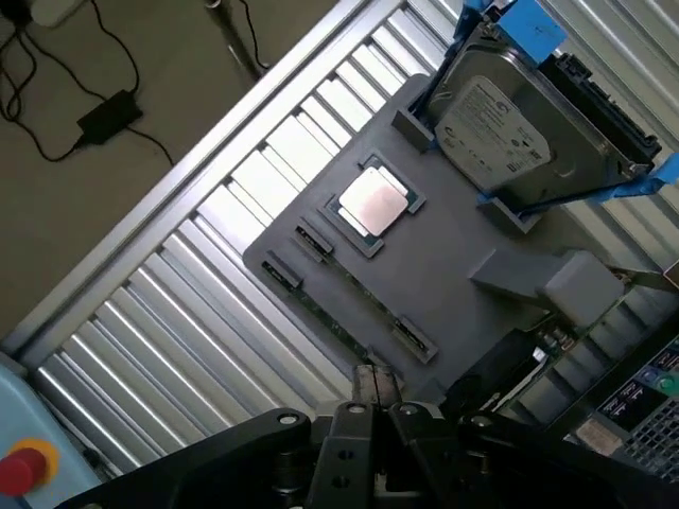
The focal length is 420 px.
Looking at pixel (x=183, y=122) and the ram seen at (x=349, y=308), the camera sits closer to the ram seen at (x=349, y=308).
